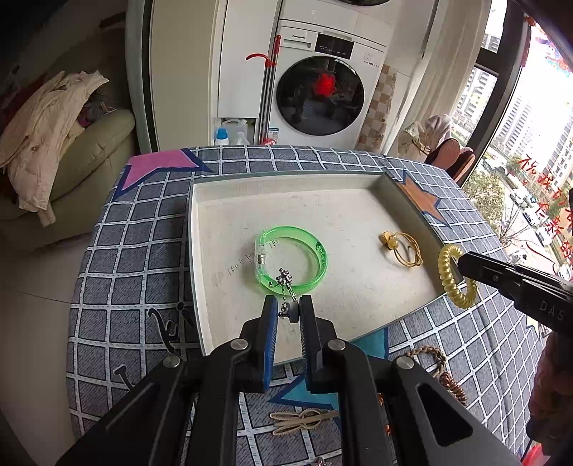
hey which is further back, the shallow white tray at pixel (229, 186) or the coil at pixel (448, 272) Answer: the shallow white tray
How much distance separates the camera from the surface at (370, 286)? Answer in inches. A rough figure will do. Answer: The camera is 9 inches from the surface at (370, 286).
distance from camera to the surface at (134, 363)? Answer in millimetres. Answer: It's about 140 millimetres away.
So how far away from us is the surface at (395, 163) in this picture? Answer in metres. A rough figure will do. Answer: I'd say 0.42 metres.
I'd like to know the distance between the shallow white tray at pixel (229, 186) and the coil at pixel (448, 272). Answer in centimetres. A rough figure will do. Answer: approx 25 centimetres
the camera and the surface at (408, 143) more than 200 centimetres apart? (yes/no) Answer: No
